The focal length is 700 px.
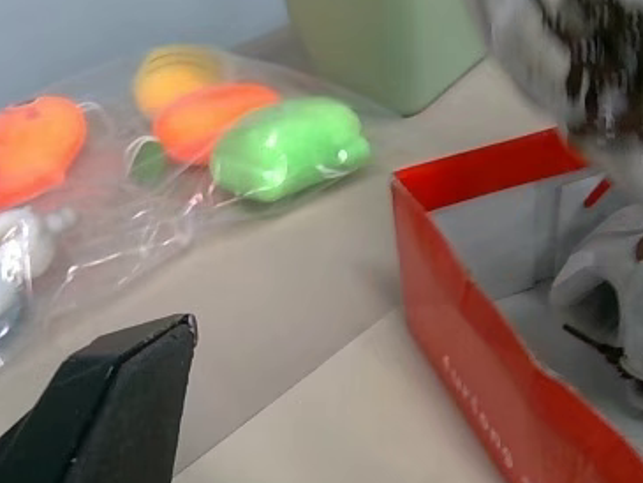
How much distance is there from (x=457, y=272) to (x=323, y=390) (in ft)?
0.31

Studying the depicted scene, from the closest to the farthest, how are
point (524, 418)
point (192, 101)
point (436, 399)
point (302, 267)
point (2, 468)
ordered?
1. point (2, 468)
2. point (524, 418)
3. point (436, 399)
4. point (302, 267)
5. point (192, 101)

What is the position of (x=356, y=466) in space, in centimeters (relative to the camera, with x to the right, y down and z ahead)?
(1.3, 8.7, 26.2)

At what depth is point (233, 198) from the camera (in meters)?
0.42

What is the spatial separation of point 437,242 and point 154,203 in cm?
22.3

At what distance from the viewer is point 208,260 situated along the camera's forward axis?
15.63 inches

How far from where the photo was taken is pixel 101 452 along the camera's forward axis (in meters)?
0.07

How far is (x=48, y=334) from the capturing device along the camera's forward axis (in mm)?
362

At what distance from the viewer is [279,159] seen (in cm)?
40.7

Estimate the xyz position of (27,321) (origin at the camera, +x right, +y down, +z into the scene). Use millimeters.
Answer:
(-149, 41, 361)

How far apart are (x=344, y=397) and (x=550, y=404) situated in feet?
0.39

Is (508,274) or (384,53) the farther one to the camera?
(384,53)

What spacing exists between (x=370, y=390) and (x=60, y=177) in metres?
0.27

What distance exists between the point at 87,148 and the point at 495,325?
1.180 ft

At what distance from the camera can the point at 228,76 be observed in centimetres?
53.4

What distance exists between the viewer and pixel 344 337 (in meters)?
0.32

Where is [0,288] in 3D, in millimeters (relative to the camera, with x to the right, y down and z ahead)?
(-158, 24, 354)

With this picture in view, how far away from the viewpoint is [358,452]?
268mm

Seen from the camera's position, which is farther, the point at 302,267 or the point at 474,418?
the point at 302,267

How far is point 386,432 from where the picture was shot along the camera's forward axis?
273 mm

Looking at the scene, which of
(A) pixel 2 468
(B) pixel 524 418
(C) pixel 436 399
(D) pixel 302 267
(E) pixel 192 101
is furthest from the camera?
(E) pixel 192 101

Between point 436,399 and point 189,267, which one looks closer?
point 436,399

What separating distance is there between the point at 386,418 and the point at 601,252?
10.7 centimetres
